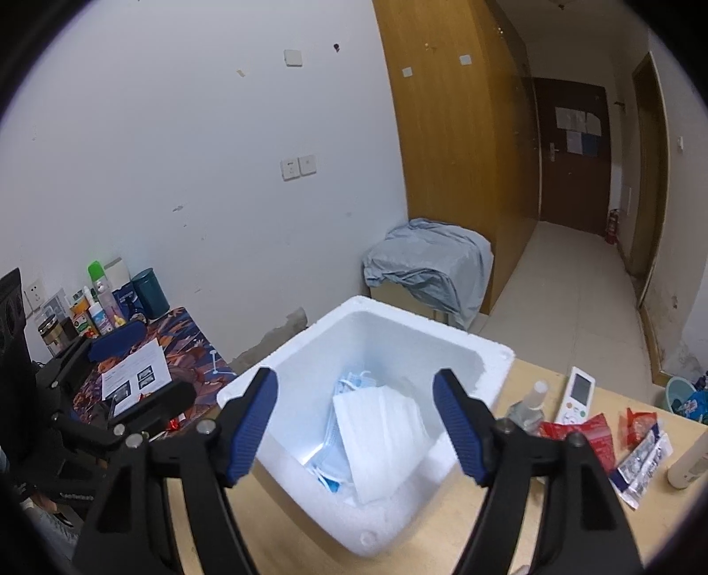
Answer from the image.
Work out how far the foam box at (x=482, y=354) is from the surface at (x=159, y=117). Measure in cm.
Around 104.0 centimetres, point to point.
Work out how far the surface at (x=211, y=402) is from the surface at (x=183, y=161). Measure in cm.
Around 77.2 centimetres, point to point.
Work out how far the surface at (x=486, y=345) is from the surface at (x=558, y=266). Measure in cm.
Around 253.2 centimetres, point to point.
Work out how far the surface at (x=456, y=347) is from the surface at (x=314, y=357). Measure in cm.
Around 12.8 centimetres, point to point.
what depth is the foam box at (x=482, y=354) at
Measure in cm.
The foam box at (x=482, y=354) sits about 18.9 centimetres away.
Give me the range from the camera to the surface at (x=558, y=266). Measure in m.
I'd say 1.971 metres.
